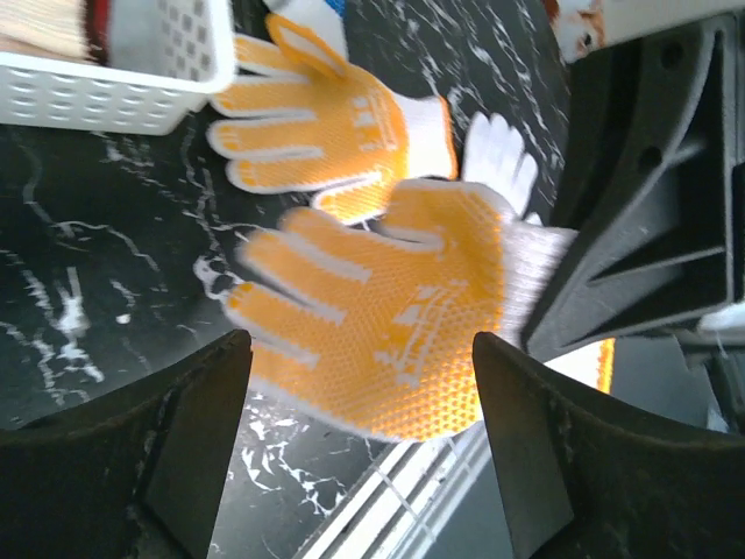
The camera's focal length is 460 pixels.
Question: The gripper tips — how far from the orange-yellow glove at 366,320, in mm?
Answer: Around 29 mm

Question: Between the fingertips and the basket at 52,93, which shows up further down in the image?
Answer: The fingertips

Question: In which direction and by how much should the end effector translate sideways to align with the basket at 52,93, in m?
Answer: 0.144 m left

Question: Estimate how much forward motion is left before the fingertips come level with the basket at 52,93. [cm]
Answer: Around 11.8 cm

